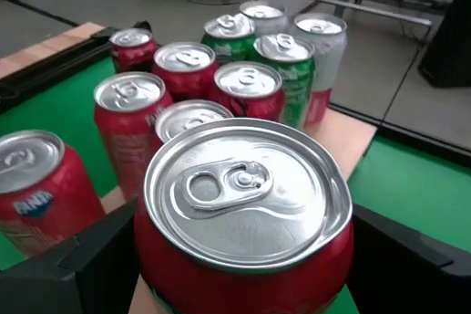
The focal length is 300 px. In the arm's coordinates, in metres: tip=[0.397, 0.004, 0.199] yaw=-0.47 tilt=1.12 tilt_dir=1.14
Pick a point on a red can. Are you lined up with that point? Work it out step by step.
Red can: at (186, 66)
Where the gripper would land, going straight down: (244, 211)
Gap right in the image ≈ -0.040 m
Gap up in the image ≈ 0.174 m
Image right, in the arm's axes = (cos(yaw), sin(yaw)) = (cos(-0.47), sin(-0.47)) = (0.892, -0.453)
Image up, in the arm's axes = (-sin(yaw), cos(yaw)) = (0.453, 0.892)
Move = gap right * image right + gap up * image up = -0.040 * (0.892, -0.453) + 0.174 * (0.453, 0.892) = (0.043, 0.173) m
New position = tip + move = (0.397, 0.004) + (0.043, 0.173) = (0.440, 0.177) m
Distance to move = sqrt(0.043^2 + 0.173^2) = 0.178 m
Lined up (within 0.02 m)? 0.178 >= 0.02, so no
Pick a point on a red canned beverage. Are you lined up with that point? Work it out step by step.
Red canned beverage: at (247, 88)
Where the gripper would land, going straight down: (244, 211)
Gap right in the image ≈ 0.011 m
Gap up in the image ≈ 0.141 m
Image right, in the arm's axes = (cos(yaw), sin(yaw)) = (cos(-0.47), sin(-0.47)) = (0.892, -0.453)
Image up, in the arm's axes = (-sin(yaw), cos(yaw)) = (0.453, 0.892)
Move = gap right * image right + gap up * image up = 0.011 * (0.892, -0.453) + 0.141 * (0.453, 0.892) = (0.074, 0.121) m
New position = tip + move = (0.397, 0.004) + (0.074, 0.121) = (0.471, 0.125) m
Distance to move = sqrt(0.074^2 + 0.121^2) = 0.142 m
Lined up (within 0.02 m)? 0.142 >= 0.02, so no
